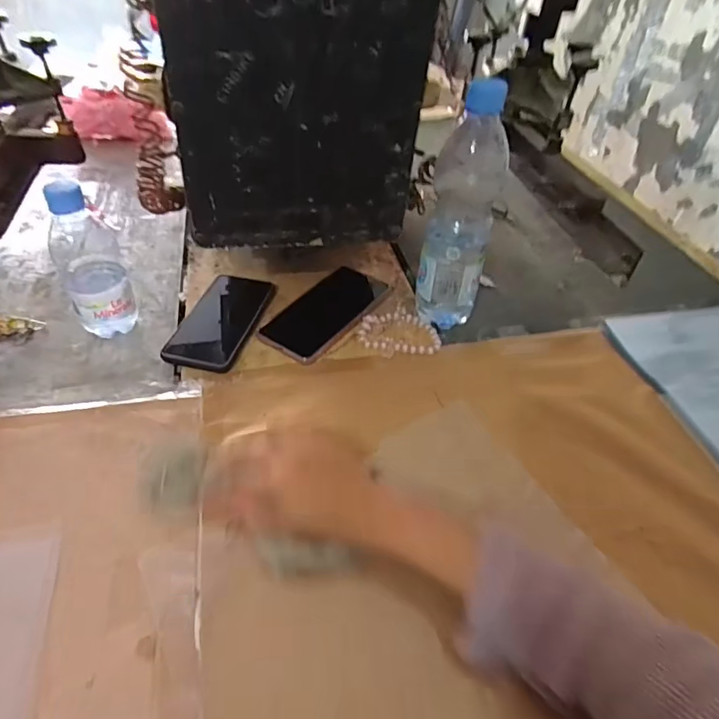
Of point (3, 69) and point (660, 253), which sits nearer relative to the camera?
point (3, 69)

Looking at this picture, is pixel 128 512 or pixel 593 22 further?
pixel 593 22

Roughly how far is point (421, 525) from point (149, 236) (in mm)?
569

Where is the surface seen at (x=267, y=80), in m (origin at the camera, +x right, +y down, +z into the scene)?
(-0.069, -0.208, 0.366)

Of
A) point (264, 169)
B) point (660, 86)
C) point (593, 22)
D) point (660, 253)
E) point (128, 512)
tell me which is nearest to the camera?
point (128, 512)

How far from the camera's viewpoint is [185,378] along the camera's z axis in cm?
47.8

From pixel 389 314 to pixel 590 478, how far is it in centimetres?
27.1

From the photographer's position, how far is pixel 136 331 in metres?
0.528

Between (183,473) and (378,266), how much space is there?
1.254 feet

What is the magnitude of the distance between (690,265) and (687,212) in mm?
711

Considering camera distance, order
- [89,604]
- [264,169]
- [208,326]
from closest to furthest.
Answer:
[89,604] → [264,169] → [208,326]

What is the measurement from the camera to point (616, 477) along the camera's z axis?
42.1cm

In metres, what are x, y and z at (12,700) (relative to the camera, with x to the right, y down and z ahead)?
(-0.212, 0.208, 0.270)

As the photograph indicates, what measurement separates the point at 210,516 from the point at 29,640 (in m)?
0.135

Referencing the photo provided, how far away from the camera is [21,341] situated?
506mm

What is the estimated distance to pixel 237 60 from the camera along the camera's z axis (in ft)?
1.157

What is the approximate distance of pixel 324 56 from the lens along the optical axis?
1.195ft

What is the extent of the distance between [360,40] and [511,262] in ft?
1.259

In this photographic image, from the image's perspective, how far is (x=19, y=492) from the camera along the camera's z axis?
0.370 metres

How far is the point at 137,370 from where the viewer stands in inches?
19.20

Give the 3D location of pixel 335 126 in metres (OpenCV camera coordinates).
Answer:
(-0.021, -0.190, 0.400)

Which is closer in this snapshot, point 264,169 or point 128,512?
point 128,512

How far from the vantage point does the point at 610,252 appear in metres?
0.552
